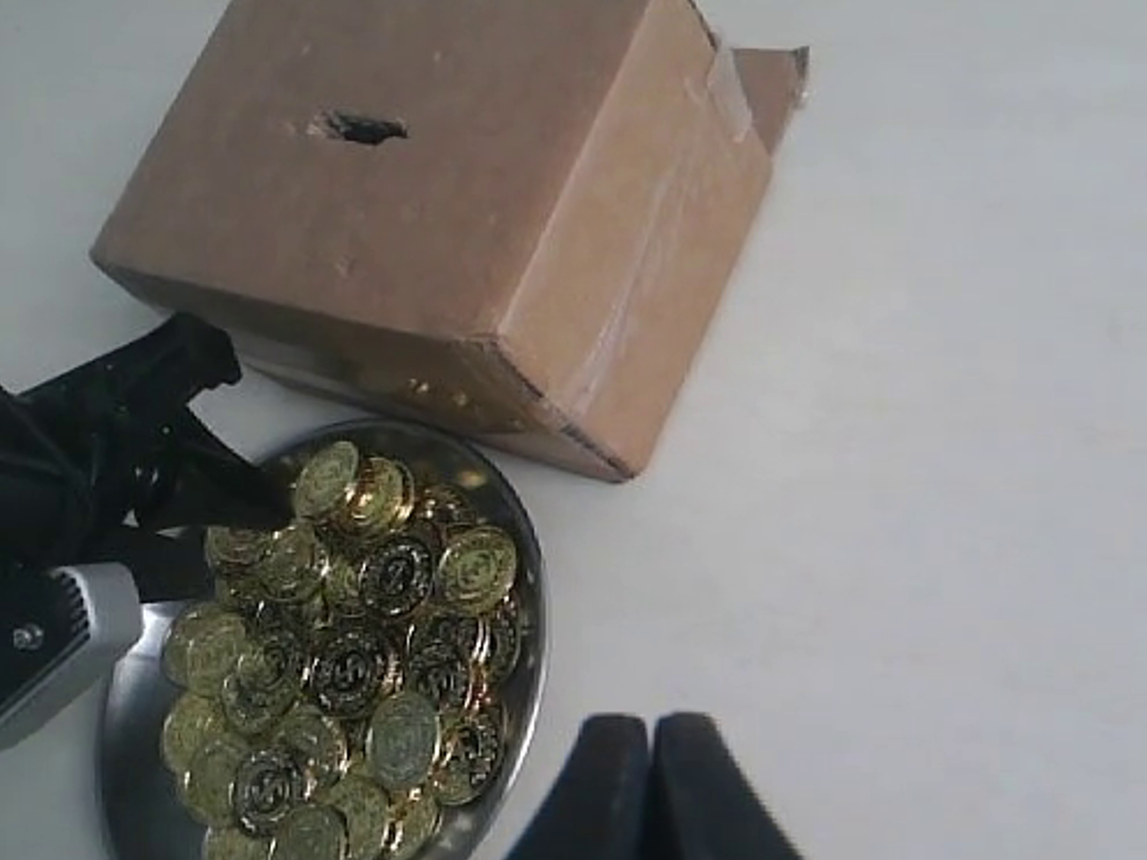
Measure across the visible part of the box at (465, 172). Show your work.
Real span ≈ 21.7 cm
Opposite edges: (201, 58), (725, 285)
Span in pixels = √((725 − 201)² + (285 − 58)²) = 571 px
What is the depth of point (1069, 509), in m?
0.349
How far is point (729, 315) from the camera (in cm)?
43.0
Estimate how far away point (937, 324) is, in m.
0.392
